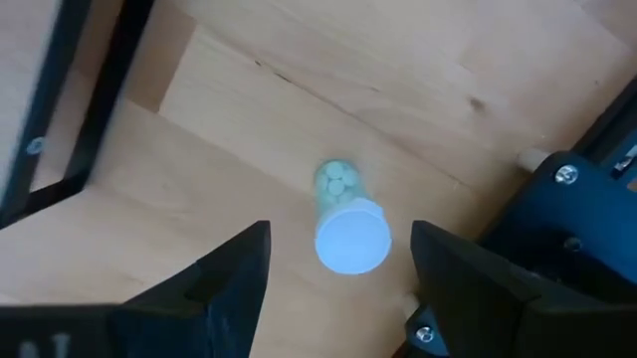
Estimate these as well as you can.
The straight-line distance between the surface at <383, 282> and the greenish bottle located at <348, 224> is 9.7 cm.
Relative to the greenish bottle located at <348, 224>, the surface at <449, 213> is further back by 6.7 cm.
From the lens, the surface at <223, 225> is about 17.5 cm away.
